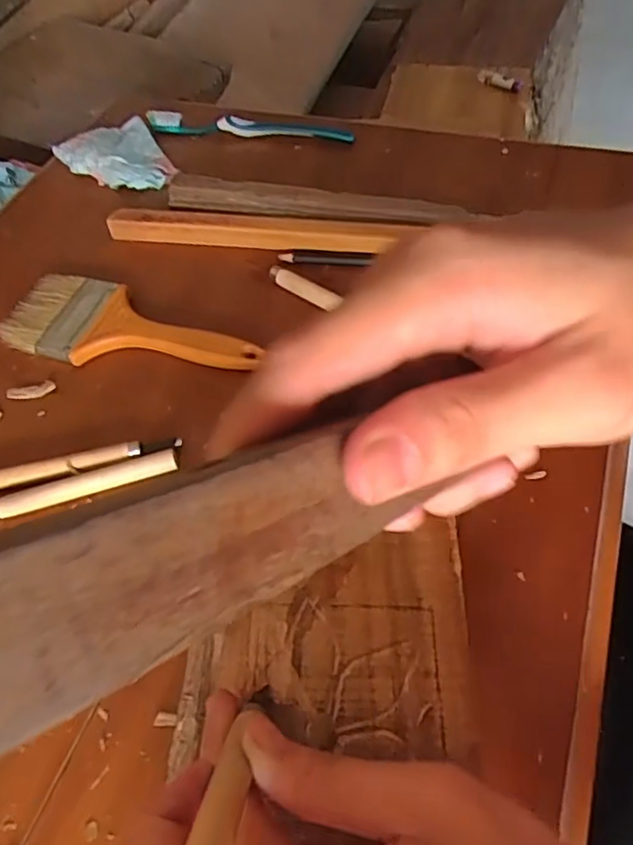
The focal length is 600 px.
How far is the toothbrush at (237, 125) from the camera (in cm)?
53.6
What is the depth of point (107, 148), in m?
0.51
